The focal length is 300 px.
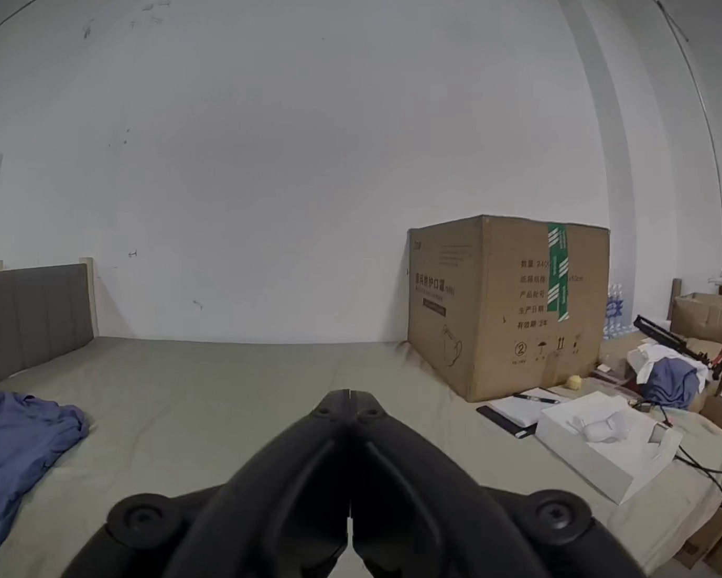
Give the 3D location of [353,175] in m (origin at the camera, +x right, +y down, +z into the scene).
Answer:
(-0.028, -0.476, 1.192)

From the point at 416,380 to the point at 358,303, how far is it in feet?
1.549

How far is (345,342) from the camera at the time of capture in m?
1.263

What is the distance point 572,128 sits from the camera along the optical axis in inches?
50.87

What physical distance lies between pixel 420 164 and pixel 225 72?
1011 mm

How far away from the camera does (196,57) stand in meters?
0.990

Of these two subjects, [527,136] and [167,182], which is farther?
[527,136]

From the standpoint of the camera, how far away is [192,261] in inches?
44.62

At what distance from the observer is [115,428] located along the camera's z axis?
1.537 feet

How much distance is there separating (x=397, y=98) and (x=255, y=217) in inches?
32.79

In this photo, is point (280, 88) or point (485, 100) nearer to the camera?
point (280, 88)

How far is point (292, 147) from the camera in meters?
1.137

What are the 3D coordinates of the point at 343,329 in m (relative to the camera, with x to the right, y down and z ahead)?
(-0.073, 0.175, 1.271)

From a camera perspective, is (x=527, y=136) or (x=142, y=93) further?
(x=527, y=136)

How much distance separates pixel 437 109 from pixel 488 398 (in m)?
1.215

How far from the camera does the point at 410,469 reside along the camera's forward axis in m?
0.067

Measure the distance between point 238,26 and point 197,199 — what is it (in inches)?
36.33

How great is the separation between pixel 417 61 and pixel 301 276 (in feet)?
3.832

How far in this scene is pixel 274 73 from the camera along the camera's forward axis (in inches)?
42.12

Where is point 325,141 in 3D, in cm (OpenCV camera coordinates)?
(-14.7, -62.0, 115.3)

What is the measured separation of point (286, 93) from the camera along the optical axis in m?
1.094
